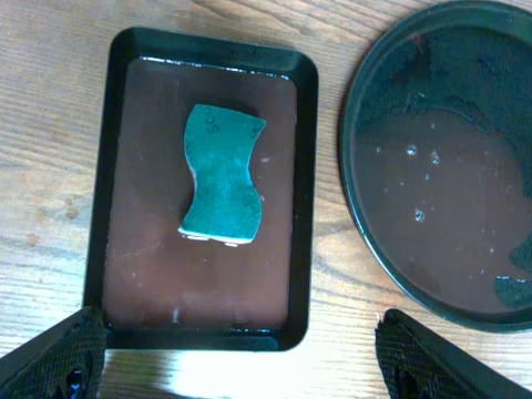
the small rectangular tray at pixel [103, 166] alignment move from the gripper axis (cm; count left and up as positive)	+11.9, -3.9
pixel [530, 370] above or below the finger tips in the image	below
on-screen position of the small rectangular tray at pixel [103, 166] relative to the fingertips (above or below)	above
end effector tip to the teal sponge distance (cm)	23.0
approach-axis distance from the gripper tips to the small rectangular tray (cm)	22.1
